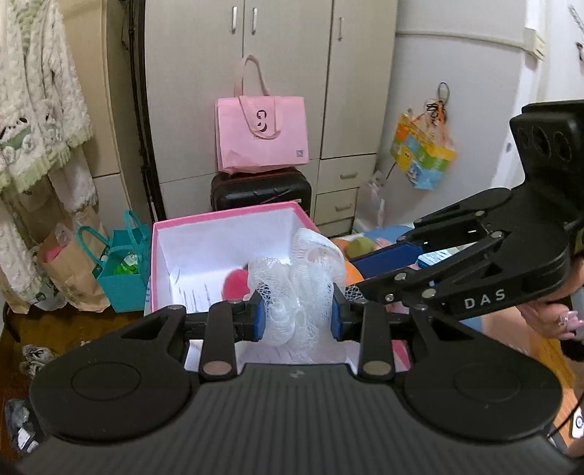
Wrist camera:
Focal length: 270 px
depth separation the pink cardboard box @ (x=234, y=216) to the pink tote bag @ (x=263, y=135): 54.4 cm.
distance camera to pixel (x=127, y=158): 101.0 cm.
camera-to-beige wardrobe @ (x=270, y=55) distance: 86.0 cm.
proximity winner pixel (x=172, y=85) vs pixel (x=220, y=180): Pixel (x=172, y=85).
the black suitcase @ (x=261, y=190) behind pixel (x=179, y=251) (depth): 56.6 cm.
pixel (x=316, y=200) camera distance: 135.8 cm.
